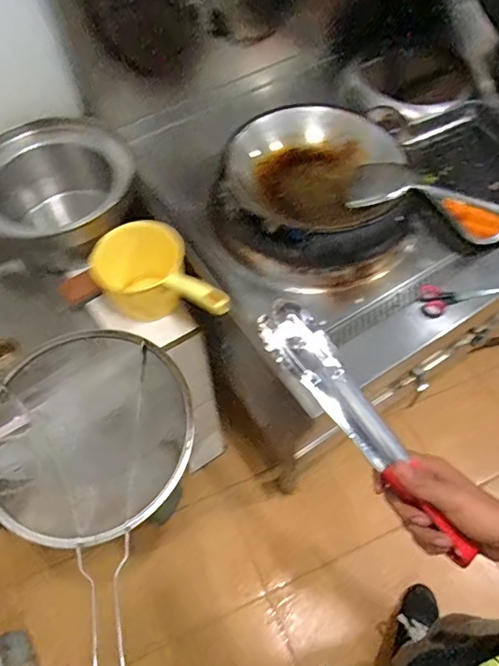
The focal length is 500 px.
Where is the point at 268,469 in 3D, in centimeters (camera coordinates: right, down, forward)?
(5.3, 37.4, 136.2)

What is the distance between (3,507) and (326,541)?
38.52 inches

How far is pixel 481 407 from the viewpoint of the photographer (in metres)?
1.52

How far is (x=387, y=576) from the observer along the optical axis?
4.164 feet

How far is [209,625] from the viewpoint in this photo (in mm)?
1192

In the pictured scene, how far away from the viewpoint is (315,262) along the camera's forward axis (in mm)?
887

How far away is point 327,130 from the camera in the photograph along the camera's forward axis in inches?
35.75

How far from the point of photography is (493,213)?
0.89 m

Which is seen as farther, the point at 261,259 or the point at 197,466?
the point at 197,466

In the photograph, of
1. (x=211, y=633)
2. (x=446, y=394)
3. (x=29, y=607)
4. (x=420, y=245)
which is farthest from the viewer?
(x=446, y=394)

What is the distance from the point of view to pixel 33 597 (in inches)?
52.02

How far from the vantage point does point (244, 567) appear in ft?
4.22

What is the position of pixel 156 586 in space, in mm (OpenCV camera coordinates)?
(-229, 628, 1231)

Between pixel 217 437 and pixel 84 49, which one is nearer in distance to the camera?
pixel 84 49

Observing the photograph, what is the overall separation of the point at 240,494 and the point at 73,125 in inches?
38.14

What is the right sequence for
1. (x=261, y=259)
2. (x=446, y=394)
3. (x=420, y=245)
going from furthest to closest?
1. (x=446, y=394)
2. (x=420, y=245)
3. (x=261, y=259)

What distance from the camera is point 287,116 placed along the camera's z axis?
88.8 centimetres

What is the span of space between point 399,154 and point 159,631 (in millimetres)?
1170

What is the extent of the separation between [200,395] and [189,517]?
32.2 cm

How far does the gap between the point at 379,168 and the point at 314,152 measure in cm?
12.2

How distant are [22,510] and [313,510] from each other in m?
0.94

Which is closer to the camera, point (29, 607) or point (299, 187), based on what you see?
point (299, 187)

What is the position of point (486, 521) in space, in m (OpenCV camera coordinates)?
(0.204, 0.162, 0.425)
